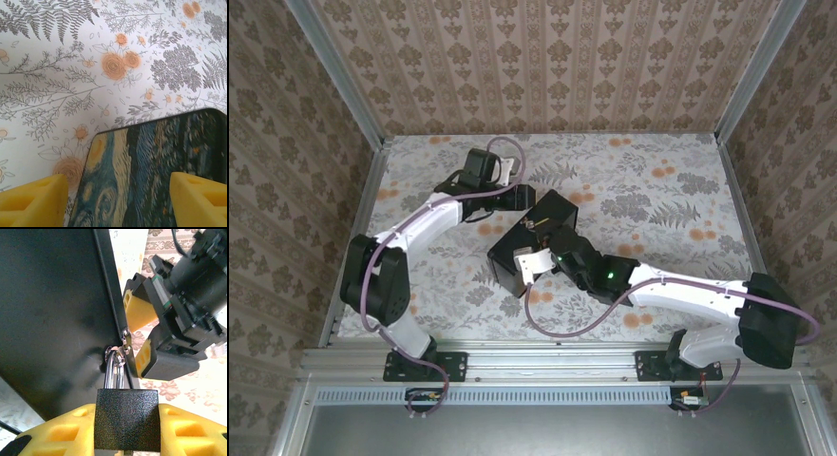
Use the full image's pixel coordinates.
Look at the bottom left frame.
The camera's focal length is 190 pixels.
To be level with the silver shackle at x=112, y=367, the gripper must still advance 31 mm.
To be level with the thin metal plate at x=127, y=342, the gripper must still advance 59 mm.
To bring the jaws onto the silver shackle at x=112, y=367 vertically in the wrist view, the gripper should travel 7 mm up.
Depth aside, aligning with the thin metal plate at x=127, y=342 needs a move of 2 mm right and 11 mm up.
The gap from the gripper tips to the padlock at x=127, y=415 is around 12 mm.
The lateral shift required before the jaws line up with the silver shackle at x=112, y=367 is 8 mm left.
